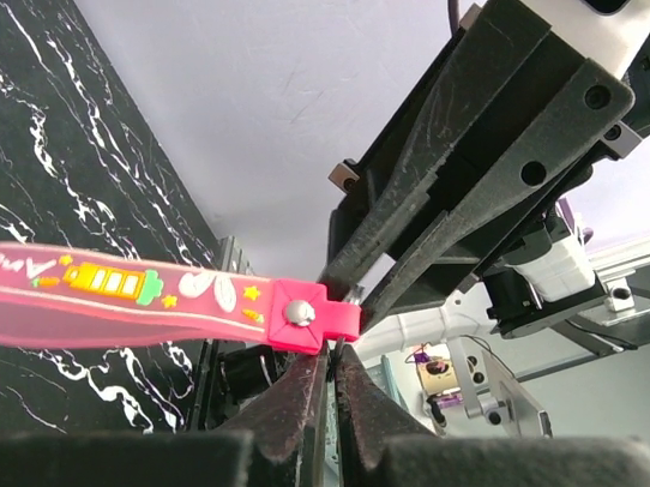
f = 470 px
1. What's the left-right separation from the fingertips to the pink strap? Measure in centimetres. Just the number. Positive means right.
-7
2. What depth would a depth sensor at the camera report for the pink strap? Measure in centimetres. Just the number.
11
